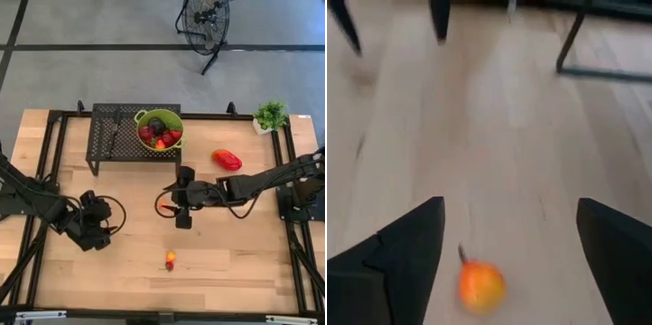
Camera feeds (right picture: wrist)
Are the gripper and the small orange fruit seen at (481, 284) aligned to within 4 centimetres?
No.
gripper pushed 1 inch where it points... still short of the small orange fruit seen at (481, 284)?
Yes.
